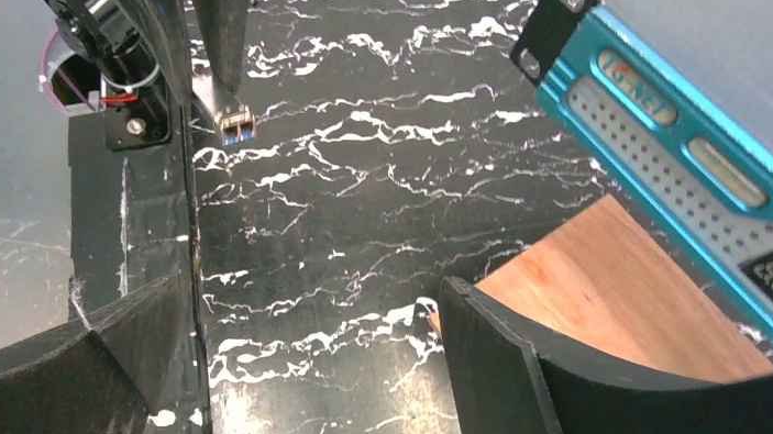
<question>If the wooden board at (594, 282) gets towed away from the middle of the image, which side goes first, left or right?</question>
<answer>Right</answer>
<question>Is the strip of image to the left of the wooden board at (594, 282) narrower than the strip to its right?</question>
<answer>No</answer>
